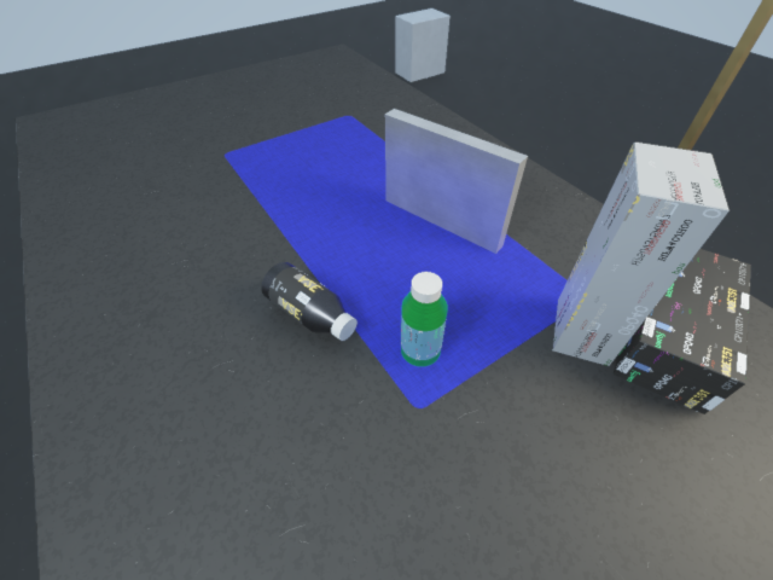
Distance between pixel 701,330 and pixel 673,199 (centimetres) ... 19
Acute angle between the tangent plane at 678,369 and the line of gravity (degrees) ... 0
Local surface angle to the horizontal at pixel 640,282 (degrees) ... 90
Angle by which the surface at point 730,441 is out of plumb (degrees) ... 90
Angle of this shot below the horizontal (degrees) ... 49
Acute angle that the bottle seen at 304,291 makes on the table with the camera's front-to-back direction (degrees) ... 50
